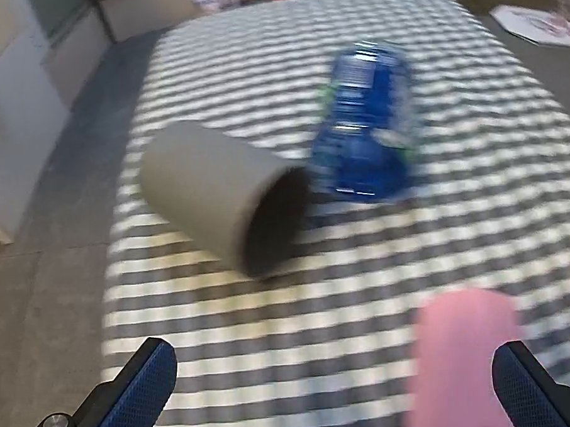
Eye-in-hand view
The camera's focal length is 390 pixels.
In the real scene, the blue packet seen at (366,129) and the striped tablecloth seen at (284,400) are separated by 15.4 centimeters, point to point.
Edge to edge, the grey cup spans 6.5 centimeters.
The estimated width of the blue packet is 5.7 centimeters.
